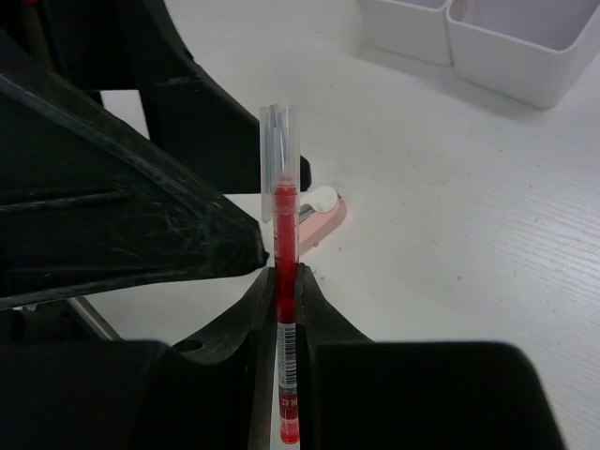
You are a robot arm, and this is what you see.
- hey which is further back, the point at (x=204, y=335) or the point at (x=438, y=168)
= point at (x=438, y=168)
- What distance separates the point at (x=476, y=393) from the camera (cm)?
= 3.1
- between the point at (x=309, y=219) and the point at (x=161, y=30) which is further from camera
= point at (x=309, y=219)
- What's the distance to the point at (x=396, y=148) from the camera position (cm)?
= 34.5
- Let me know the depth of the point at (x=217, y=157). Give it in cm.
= 17.2
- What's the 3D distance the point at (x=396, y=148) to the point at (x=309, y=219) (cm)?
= 10.5
